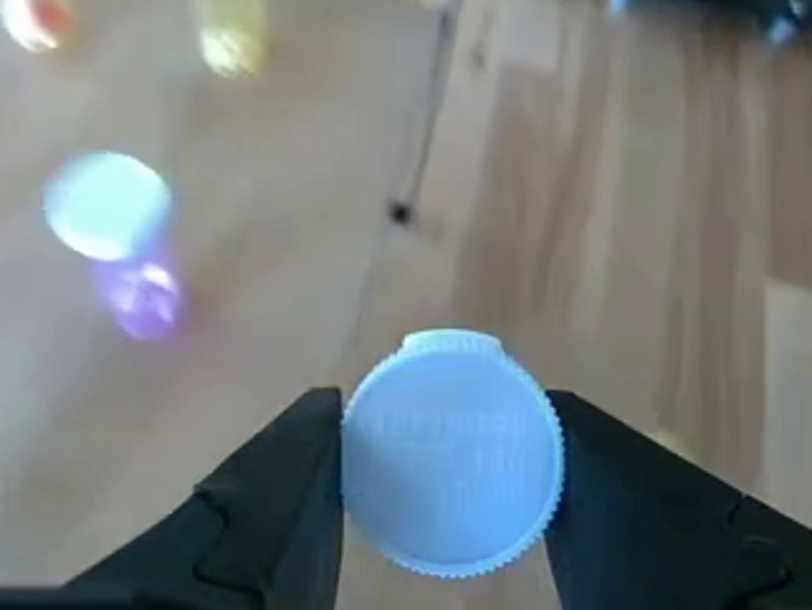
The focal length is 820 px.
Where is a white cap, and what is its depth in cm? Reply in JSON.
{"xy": [451, 431], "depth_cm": 9.3}
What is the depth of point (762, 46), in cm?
51.9
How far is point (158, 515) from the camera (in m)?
0.226
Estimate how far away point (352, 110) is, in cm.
29.2
